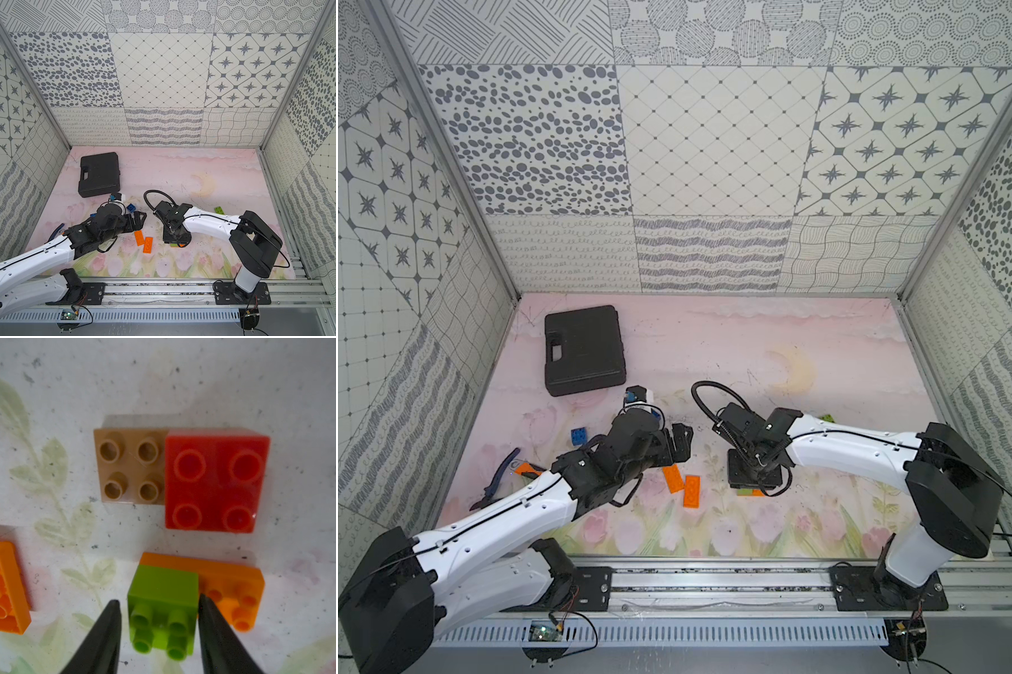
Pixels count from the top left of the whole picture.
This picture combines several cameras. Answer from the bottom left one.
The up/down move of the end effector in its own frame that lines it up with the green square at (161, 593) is 10 millimetres up.
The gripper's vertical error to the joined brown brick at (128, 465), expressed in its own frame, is 61 millimetres up.
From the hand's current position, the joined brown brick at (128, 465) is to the left.
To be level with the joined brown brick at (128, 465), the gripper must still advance 20 millimetres.
